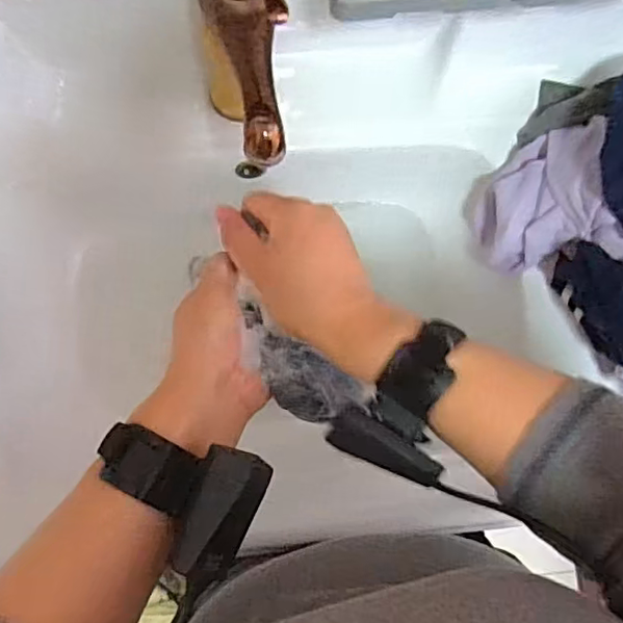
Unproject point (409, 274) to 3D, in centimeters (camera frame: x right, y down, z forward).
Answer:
(11.4, -3.9, 75.0)

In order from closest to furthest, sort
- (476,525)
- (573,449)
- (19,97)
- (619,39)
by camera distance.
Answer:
(573,449) → (476,525) → (19,97) → (619,39)

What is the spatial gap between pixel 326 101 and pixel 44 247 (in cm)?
32.2

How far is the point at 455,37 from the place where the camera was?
24.16 inches

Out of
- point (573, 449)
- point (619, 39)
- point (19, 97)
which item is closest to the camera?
point (573, 449)

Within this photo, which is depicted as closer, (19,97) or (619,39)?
(19,97)

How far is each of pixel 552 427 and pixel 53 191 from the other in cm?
51.4

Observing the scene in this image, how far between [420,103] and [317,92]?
0.103 m

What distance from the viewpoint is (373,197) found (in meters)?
0.725

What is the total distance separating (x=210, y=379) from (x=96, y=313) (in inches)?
13.84

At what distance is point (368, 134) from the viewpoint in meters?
0.669

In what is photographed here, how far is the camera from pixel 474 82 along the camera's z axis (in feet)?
2.076

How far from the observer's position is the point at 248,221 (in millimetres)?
398

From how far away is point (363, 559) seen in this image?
375 millimetres

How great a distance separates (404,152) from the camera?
0.686 metres

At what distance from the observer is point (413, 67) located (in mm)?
632

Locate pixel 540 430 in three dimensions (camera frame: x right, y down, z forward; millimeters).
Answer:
(113, 61, 309)

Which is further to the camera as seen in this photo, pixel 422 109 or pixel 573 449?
pixel 422 109

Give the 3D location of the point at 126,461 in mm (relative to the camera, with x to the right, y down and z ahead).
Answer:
(-100, 82, 320)

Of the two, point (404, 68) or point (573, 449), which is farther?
point (404, 68)

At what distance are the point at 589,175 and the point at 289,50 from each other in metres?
0.300

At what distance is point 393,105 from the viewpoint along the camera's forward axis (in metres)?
0.653

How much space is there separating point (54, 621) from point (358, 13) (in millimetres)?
450
